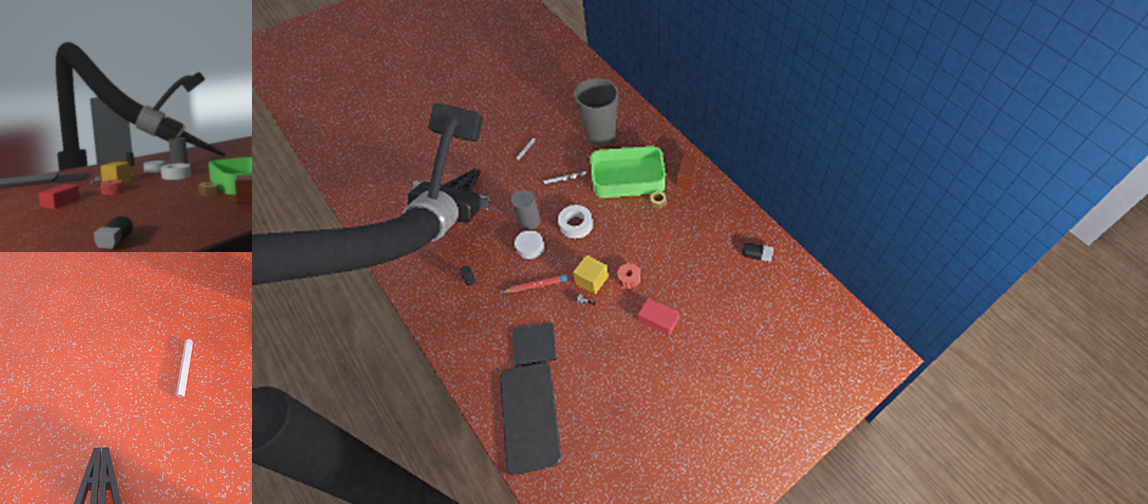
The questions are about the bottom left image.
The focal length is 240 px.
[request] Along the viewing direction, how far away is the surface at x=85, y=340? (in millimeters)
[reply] 222 millimeters
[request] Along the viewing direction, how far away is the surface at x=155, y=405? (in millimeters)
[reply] 181 millimeters
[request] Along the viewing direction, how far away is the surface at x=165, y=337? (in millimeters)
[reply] 215 millimeters
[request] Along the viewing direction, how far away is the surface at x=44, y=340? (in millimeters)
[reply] 226 millimeters
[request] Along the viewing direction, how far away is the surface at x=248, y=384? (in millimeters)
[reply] 183 millimeters
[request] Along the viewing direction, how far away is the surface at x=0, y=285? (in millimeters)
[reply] 280 millimeters
